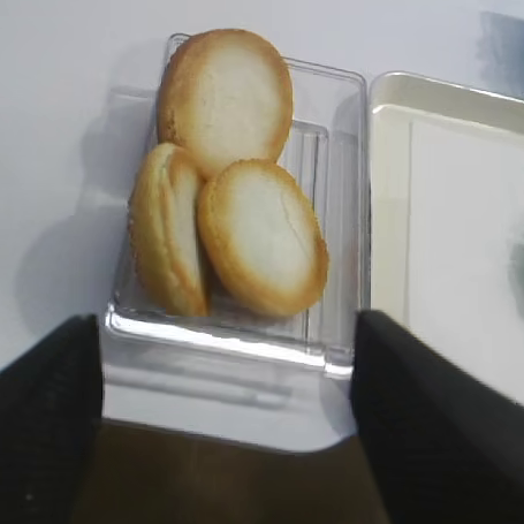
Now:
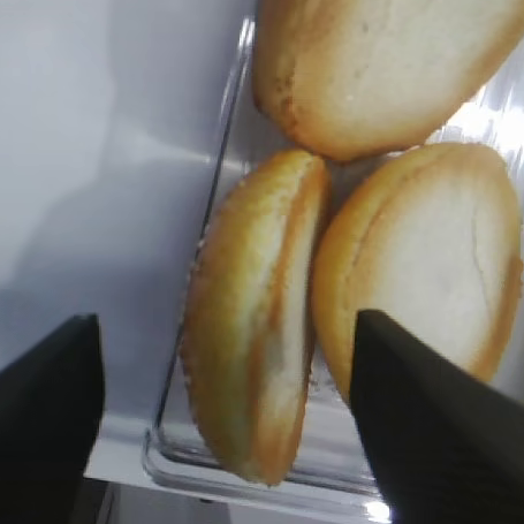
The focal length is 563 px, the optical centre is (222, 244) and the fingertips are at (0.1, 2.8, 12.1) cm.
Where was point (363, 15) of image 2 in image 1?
[202, 95]
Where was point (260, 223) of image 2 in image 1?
[155, 167]
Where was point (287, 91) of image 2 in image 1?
[173, 128]
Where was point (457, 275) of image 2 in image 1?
[278, 225]
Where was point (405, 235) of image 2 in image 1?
[241, 188]
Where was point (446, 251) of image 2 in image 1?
[269, 211]
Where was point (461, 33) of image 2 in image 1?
[255, 120]
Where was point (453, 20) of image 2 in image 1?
[249, 111]
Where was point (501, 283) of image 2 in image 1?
[312, 246]
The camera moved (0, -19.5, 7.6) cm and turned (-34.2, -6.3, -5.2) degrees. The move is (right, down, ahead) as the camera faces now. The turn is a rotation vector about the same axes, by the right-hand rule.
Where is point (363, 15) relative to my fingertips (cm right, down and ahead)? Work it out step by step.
Same point in image 1: (202, 95)
Lens distortion: small
Corrected for the turn = (202, 95) rotated by (34.2, 6.3, 5.2) degrees = (312, -405)
Disparity in y = -405 - 15 = -420 px
Pixels from centre = -405 - 244 = -649 px
Depth = (focal length * move down - pixels from centre * move ahead) / disparity = (563 * (-19.5) - (-649) * 7.6) / (-420) = (-10978.5 - (-4932.4)) / (-420) = -6046.1 / (-420) = 14.4 cm
Right of the camera = (x - centre x) * depth / focal length = (363 - 222) * 14.4 / 563 = 3.6 cm
Down from the camera = (y - centre y) * depth / focal length = (15 - 244) * 14.4 / 563 = -5.9 cm
From the fingertips = (right, down, depth) - fingertips = (3.6, -5.9, 14.4) - (0.1, 2.8, 12.1) = (3.5, -8.7, 2.3) cm
Would the fingertips close on that exact spot? no
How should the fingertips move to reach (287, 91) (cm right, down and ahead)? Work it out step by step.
Same point in image 1: (173, 128)
Lens distortion: small
Corrected for the turn = (173, 128) rotated by (34.2, 6.3, 5.2) degrees = (265, -337)
Disparity in y = -337 - 91 = -428 px
Pixels from centre = -337 - 244 = -581 px
Depth = (focal length * move down - pixels from centre * move ahead) / disparity = (563 * (-19.5) - (-581) * 7.6) / (-428) = (-10978.5 - (-4415.6)) / (-428) = -6562.9 / (-428) = 15.3 cm
Right of the camera = (x - centre x) * depth / focal length = (287 - 222) * 15.3 / 563 = 1.8 cm
Down from the camera = (y - centre y) * depth / focal length = (91 - 244) * 15.3 / 563 = -4.2 cm
From the fingertips = (right, down, depth) - fingertips = (1.8, -4.2, 15.3) - (0.1, 2.8, 12.1) = (1.7, -7.0, 3.2) cm
Would the fingertips close on that exact spot? no
